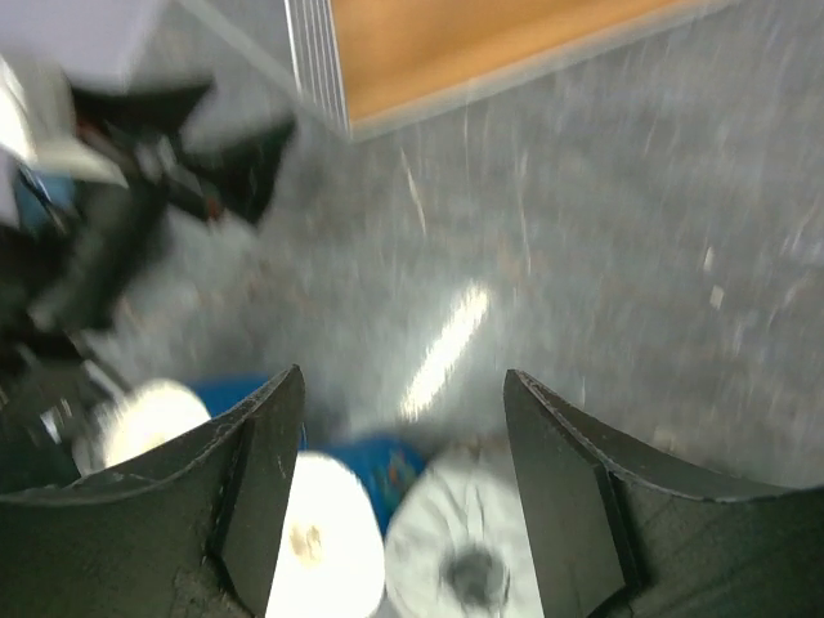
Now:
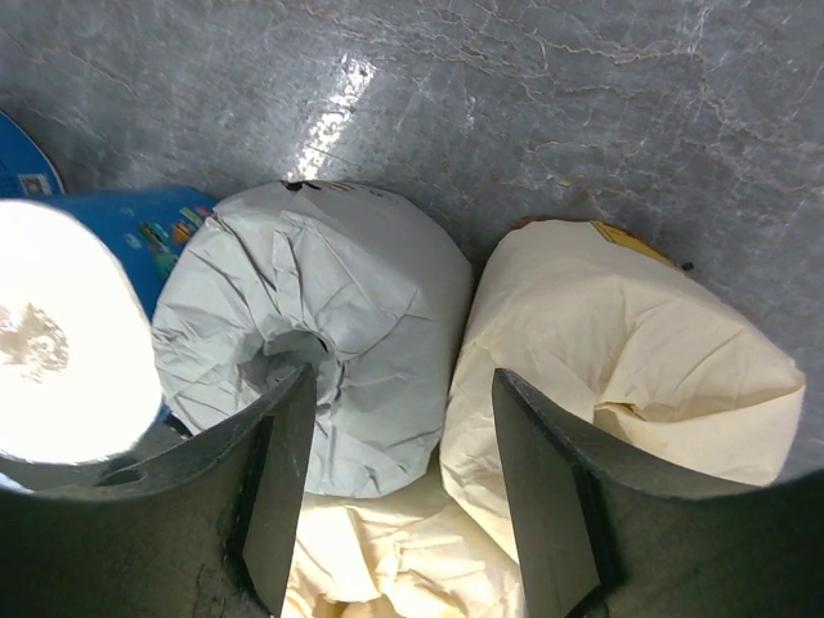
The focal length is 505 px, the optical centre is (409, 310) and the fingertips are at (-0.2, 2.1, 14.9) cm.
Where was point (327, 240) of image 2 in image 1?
[500, 489]
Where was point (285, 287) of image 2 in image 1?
[472, 519]
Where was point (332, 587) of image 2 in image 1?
out of view
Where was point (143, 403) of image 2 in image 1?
[369, 588]
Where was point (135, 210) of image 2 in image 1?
[367, 454]
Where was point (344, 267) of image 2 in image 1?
[509, 506]
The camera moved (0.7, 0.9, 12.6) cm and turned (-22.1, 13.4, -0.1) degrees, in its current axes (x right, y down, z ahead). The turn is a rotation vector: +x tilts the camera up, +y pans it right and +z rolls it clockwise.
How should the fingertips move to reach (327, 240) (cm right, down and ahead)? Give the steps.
In image 1: (500, 489)
Lens distortion: small
With the camera's turn undone = (500, 489) rotated by (22.1, -13.4, 0.1) degrees = (378, 285)
Shift in x = 378 - 327 = 51 px
Pixels from centre = 378 - 409 = -31 px
Depth = (focal length * move right - pixels from centre * move ahead) / shift = (505 * 0.7 - (-31) * 12.6) / 51 = (353.5 - (-390.6)) / 51 = 744.1 / 51 = 14.6 cm
Right of the camera = (x - centre x) * depth / focal length = (327 - 409) * 14.6 / 505 = -2.4 cm
Down from the camera = (y - centre y) * depth / focal length = (240 - 310) * 14.6 / 505 = -2.0 cm
Offset = (right, down, depth) - fingertips = (-2.4, -2.0, 14.6) - (-0.2, 2.1, 14.9) = (-2.2, -4.1, -0.3) cm
Between the fingers? no
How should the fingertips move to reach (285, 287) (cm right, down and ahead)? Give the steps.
In image 1: (472, 519)
Lens distortion: small
With the camera's turn undone = (472, 519) rotated by (22.1, -13.4, 0.1) degrees = (351, 312)
Shift in x = 351 - 285 = 66 px
Pixels from centre = 351 - 409 = -58 px
Depth = (focal length * move right - pixels from centre * move ahead) / shift = (505 * 0.7 - (-58) * 12.6) / 66 = (353.5 - (-730.8)) / 66 = 1084.3 / 66 = 16.4 cm
Right of the camera = (x - centre x) * depth / focal length = (285 - 409) * 16.4 / 505 = -4.0 cm
Down from the camera = (y - centre y) * depth / focal length = (287 - 310) * 16.4 / 505 = -0.7 cm
Offset = (right, down, depth) - fingertips = (-4.0, -0.7, 16.4) - (-0.2, 2.1, 14.9) = (-3.8, -2.8, 1.5) cm
Between the fingers? no
